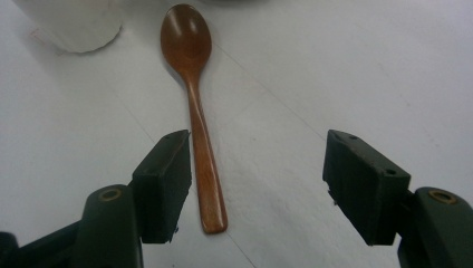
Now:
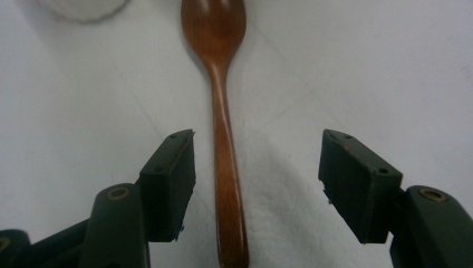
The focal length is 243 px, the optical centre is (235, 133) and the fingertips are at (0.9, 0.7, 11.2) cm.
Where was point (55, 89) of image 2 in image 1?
[56, 106]
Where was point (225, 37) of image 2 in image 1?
[196, 55]
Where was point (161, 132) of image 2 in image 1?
[149, 132]
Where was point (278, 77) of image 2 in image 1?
[240, 82]
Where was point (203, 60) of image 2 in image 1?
[179, 73]
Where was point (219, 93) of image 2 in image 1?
[193, 94]
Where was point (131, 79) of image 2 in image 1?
[121, 94]
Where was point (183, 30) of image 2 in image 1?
[162, 53]
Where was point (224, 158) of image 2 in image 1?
[200, 143]
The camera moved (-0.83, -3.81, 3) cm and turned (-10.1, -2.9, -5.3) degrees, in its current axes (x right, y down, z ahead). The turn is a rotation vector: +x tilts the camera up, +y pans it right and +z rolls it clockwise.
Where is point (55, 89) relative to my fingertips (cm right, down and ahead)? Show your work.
Same point in image 1: (56, 106)
Lens distortion: small
Corrected for the turn = (56, 106) rotated by (10.1, 2.9, 5.3) degrees = (73, 47)
Parallax in y = 47 - 89 = -42 px
Pixels from centre = 47 - 133 = -86 px
Depth = (focal length * move down - pixels from centre * move ahead) / parallax = (243 * (-3.81) - (-86) * 3) / (-42) = (-925.83 - (-258)) / (-42) = -667.83 / (-42) = 15.9 cm
Right of the camera = (x - centre x) * depth / focal length = (55 - 235) * 15.9 / 243 = -11.8 cm
Down from the camera = (y - centre y) * depth / focal length = (89 - 133) * 15.9 / 243 = -2.9 cm
From the fingertips = (right, down, depth) - fingertips = (-11.8, -2.9, 15.9) - (0.9, 0.7, 11.2) = (-12.7, -3.6, 4.7) cm
Between the fingers? no
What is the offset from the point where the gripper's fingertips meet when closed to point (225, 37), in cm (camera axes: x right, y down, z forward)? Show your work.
Same point in image 1: (196, 55)
Lens distortion: small
Corrected for the turn = (196, 55) rotated by (10.1, 2.9, 5.3) degrees = (216, 2)
Parallax in y = 2 - 37 = -35 px
Pixels from centre = 2 - 133 = -131 px
Depth = (focal length * move down - pixels from centre * move ahead) / parallax = (243 * (-3.81) - (-131) * 3) / (-35) = (-925.83 - (-393)) / (-35) = -532.83 / (-35) = 15.2 cm
Right of the camera = (x - centre x) * depth / focal length = (225 - 235) * 15.2 / 243 = -0.6 cm
Down from the camera = (y - centre y) * depth / focal length = (37 - 133) * 15.2 / 243 = -6.0 cm
From the fingertips = (right, down, depth) - fingertips = (-0.6, -6.0, 15.2) - (0.9, 0.7, 11.2) = (-1.5, -6.7, 4.0) cm
Between the fingers? no
